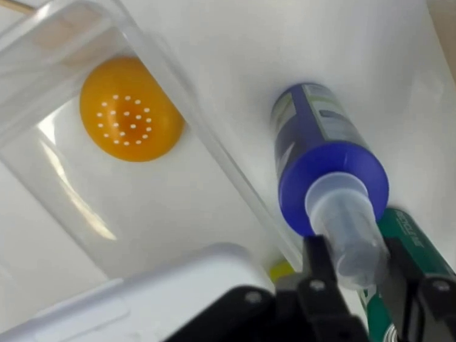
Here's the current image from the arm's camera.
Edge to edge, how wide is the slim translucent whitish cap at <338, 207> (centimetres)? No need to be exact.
~2 cm.
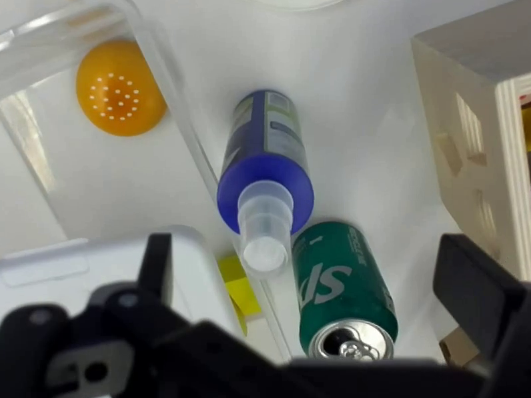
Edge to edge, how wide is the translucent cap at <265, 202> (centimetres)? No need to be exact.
~2 cm.
